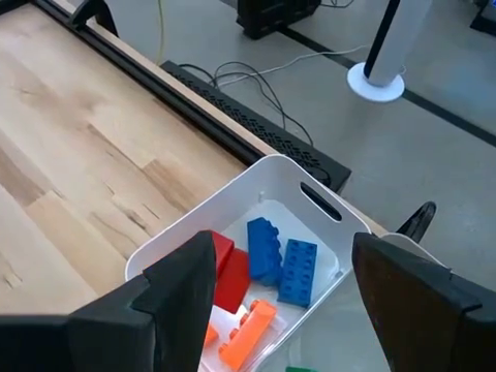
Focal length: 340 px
Prompt: how much distance between gripper fingers and the white trays @ (272,196)
Response: approx 29.7 centimetres

